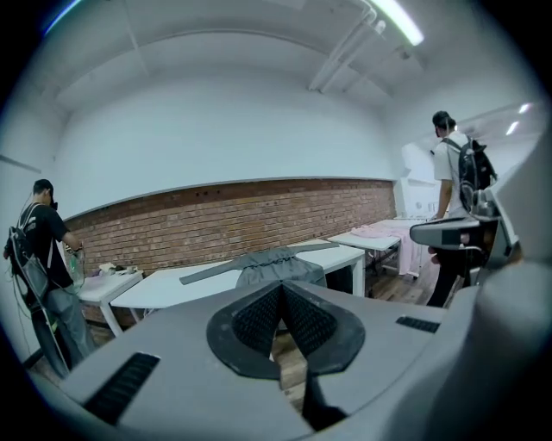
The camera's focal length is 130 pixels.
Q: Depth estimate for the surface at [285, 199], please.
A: about 1.33 m
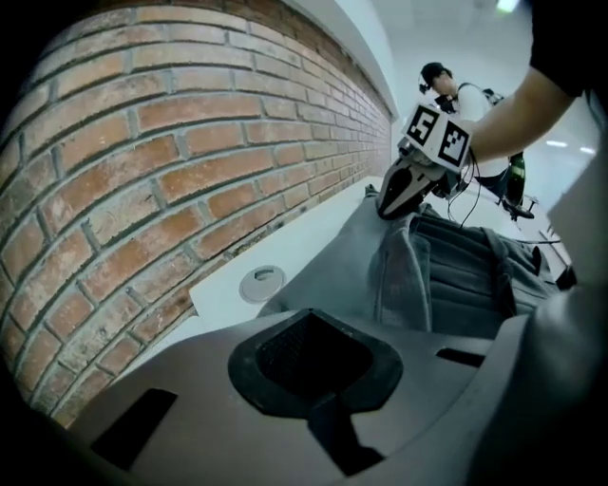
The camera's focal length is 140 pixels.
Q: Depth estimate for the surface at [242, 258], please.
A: about 0.23 m
